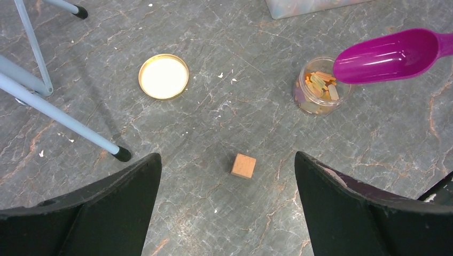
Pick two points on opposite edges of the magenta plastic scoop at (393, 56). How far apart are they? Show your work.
True size ≈ 5.7 cm
Endpoints: (388, 35), (399, 79)
Size in the image = √((399 - 388)² + (79 - 35)²) = 45 px
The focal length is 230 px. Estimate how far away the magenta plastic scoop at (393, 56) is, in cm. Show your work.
Distance = focal length × true size / size in the image = 230 × 5.7 / 45 = 29.1 cm
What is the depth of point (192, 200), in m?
0.354
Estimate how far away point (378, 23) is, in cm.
45.8
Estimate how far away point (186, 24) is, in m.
0.437
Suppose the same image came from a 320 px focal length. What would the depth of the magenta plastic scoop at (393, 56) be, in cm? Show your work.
Distance = focal length × true size / size in the image = 320 × 5.7 / 45 = 40.5 cm
